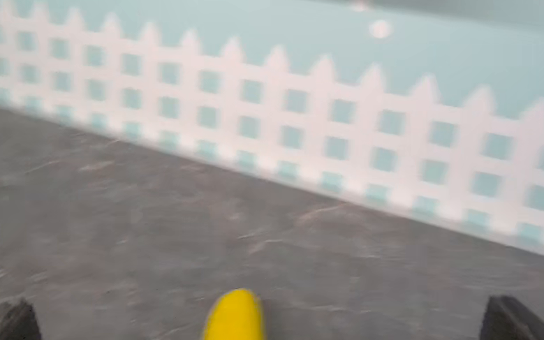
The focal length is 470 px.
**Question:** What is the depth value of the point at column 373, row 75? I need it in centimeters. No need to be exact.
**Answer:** 56 cm

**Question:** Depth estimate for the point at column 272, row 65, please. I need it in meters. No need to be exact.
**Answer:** 0.59 m

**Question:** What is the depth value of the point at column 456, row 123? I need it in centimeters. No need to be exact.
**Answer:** 56 cm

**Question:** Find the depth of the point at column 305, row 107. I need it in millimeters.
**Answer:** 604 mm

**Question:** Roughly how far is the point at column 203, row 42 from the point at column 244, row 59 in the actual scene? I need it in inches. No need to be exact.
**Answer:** 2 in

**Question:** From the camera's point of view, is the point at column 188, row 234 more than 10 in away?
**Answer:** yes

